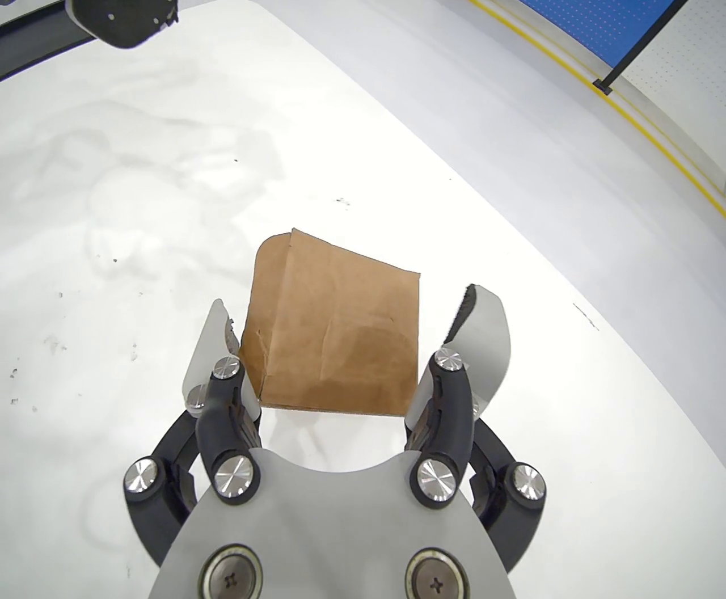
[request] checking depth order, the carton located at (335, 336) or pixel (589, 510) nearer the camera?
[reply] the carton located at (335, 336)
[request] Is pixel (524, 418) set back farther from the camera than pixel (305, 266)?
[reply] yes
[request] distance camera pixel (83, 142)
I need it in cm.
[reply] approx. 26.2 cm
